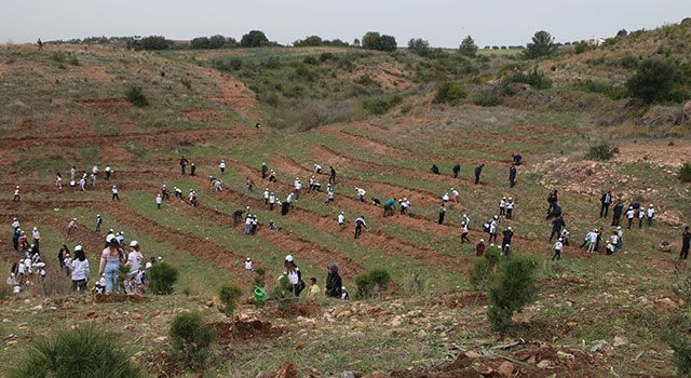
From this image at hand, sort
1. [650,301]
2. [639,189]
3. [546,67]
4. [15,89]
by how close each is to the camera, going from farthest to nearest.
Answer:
1. [546,67]
2. [15,89]
3. [639,189]
4. [650,301]

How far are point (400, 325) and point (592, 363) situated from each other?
3.28 m

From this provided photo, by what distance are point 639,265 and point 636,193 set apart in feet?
25.0

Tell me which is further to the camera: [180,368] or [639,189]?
[639,189]

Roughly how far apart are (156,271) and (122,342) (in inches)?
297

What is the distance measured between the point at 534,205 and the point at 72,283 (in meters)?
19.5

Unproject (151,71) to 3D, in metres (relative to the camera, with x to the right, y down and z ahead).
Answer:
(-18.20, -11.00, 55.69)

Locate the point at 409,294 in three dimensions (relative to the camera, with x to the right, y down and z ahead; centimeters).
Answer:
(141, 231, 1299)

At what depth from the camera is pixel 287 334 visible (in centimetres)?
908

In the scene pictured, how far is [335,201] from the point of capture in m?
29.9

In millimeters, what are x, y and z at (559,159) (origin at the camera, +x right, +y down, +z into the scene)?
(11490, -1592, 31797)

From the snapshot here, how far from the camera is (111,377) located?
5.39 meters

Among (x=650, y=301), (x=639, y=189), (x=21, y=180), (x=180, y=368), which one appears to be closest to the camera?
(x=180, y=368)

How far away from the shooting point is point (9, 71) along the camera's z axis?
47.2 meters

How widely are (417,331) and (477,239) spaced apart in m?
15.4

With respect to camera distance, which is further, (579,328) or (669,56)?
(669,56)

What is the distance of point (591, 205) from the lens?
86.1 feet

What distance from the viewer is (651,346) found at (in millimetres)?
7363

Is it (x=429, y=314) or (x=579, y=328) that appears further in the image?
(x=429, y=314)

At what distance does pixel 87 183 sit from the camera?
35312 millimetres

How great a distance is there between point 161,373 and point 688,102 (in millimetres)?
35155

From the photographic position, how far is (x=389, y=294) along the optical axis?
13.9 metres

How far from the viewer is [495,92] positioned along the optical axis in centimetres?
4678
